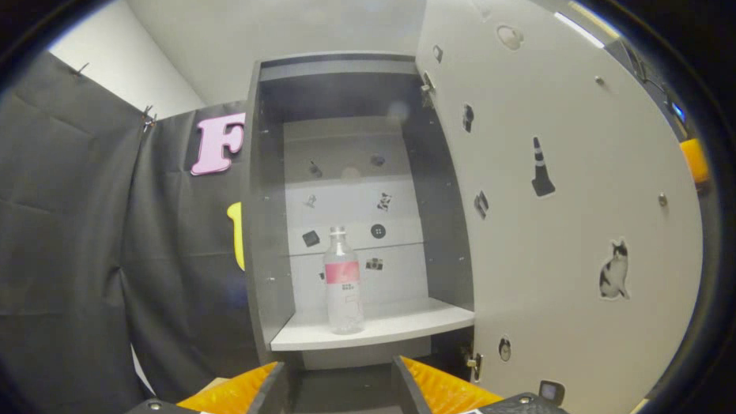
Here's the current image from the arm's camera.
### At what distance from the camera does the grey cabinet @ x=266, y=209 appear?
45.5 centimeters

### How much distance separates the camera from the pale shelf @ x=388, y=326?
38.6 centimeters

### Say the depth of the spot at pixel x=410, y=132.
70.3 centimeters

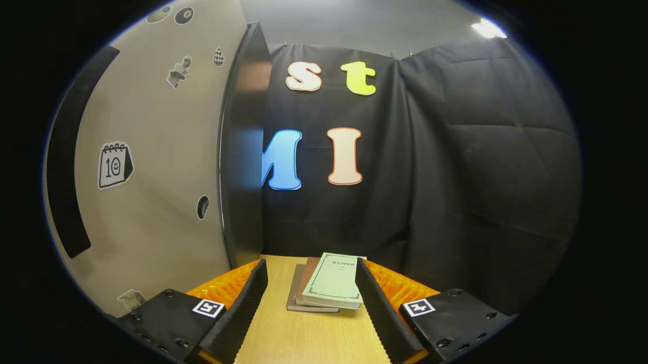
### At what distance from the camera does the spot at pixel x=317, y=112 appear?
85.7 centimeters

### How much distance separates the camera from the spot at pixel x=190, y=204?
21.6 centimeters

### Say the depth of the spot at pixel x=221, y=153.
30.7 centimeters

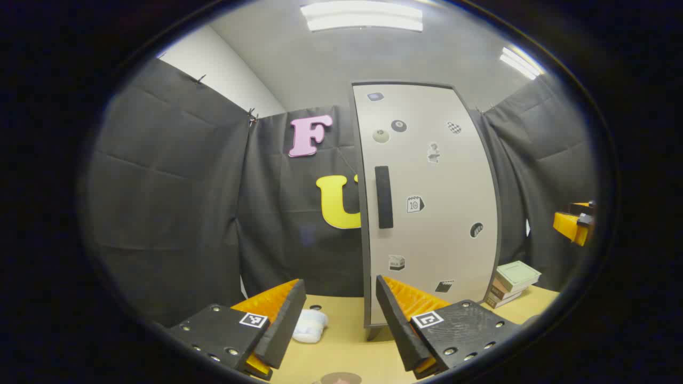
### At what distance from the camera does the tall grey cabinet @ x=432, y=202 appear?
35.7 centimeters

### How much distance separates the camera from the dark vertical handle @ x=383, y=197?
37.7 centimeters

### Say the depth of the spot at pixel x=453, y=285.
30.1 centimeters

